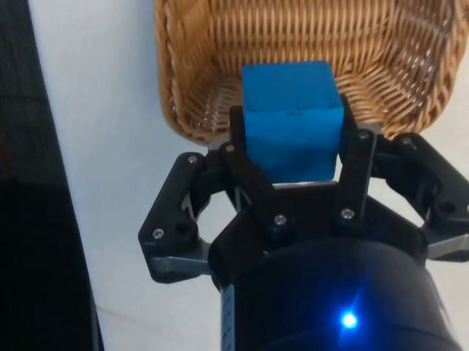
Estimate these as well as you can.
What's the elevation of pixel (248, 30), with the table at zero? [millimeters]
~20 mm

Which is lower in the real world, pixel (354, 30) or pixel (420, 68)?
Pixel (354, 30)

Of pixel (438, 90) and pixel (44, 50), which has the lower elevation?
Pixel (44, 50)

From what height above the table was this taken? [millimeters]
~334 mm

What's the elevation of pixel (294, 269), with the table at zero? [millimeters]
~258 mm

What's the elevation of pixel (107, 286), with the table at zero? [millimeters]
~0 mm

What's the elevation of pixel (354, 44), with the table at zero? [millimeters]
~18 mm

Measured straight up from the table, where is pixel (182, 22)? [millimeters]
~54 mm

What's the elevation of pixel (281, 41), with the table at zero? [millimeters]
~20 mm

